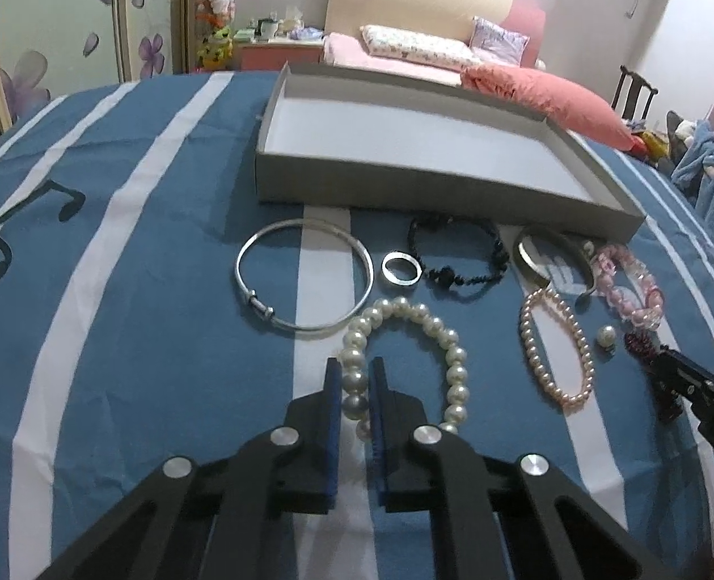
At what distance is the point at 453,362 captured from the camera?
0.495 feet

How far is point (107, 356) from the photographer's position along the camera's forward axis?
0.410ft

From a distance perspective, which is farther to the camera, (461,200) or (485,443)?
(461,200)

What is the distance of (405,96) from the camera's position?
0.333 metres

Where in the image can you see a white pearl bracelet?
[453,361]

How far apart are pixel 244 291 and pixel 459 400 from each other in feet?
0.353

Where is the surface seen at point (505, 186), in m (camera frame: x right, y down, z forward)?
(0.094, -0.065, 0.200)

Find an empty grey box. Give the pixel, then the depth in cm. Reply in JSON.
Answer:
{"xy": [413, 186], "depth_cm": 19.9}

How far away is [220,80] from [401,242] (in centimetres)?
31.8

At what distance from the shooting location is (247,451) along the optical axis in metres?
0.066

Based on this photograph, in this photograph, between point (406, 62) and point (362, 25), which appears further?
point (362, 25)

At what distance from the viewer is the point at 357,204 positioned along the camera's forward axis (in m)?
0.207

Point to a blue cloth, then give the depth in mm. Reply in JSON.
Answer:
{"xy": [141, 345], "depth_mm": 133}

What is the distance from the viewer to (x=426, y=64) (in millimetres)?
1541

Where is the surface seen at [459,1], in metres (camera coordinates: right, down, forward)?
(0.647, -1.808, 1.558)

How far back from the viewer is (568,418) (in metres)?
0.144

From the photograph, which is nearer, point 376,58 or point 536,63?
point 376,58

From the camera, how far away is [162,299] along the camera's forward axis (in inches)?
5.88

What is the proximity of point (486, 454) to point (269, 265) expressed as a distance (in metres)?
0.137

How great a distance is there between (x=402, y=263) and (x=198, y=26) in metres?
2.195
